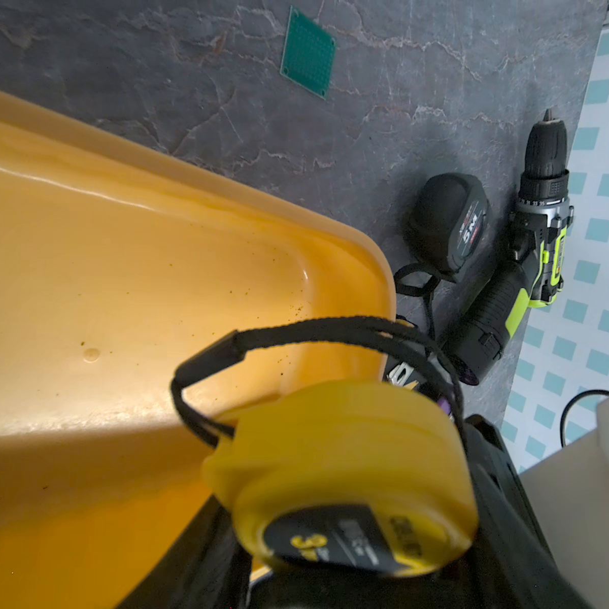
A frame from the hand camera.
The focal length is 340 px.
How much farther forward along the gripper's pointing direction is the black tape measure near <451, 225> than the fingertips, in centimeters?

17.2

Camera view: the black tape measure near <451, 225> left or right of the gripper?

right

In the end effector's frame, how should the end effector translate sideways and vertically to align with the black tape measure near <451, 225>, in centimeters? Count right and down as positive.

(7.3, -2.2)

